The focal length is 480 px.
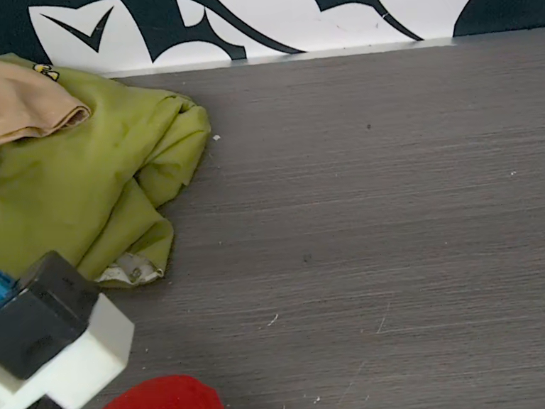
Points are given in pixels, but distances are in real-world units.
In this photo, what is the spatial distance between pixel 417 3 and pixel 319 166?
0.758 feet

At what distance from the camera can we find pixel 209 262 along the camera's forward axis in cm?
44.4

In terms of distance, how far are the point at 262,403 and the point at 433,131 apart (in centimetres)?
30.4

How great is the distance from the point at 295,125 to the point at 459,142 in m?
0.17

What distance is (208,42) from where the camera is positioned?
606 millimetres

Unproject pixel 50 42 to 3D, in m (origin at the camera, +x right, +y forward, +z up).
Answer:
(-0.262, 0.622, 0.182)

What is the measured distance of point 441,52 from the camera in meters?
0.55

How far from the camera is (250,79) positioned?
57.2cm

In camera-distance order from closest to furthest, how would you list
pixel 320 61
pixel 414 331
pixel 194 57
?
pixel 414 331 < pixel 320 61 < pixel 194 57

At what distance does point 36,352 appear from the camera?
0.17 m

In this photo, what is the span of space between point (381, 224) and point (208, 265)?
16.3 centimetres

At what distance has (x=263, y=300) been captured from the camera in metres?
0.41

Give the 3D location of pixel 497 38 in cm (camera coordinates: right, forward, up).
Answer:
(27.1, 54.6, 18.6)

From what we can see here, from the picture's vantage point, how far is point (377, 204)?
447 millimetres

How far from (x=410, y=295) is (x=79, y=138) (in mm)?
338

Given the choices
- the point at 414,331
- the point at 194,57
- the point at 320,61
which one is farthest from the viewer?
the point at 194,57

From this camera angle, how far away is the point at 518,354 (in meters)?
0.35

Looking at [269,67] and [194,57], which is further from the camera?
[194,57]

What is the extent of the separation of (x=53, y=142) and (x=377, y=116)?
324mm

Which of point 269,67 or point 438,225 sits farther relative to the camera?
point 269,67

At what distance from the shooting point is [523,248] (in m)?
0.40

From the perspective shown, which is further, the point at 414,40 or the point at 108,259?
the point at 414,40

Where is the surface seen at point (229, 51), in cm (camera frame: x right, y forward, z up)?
(-5.0, 61.5, 17.8)
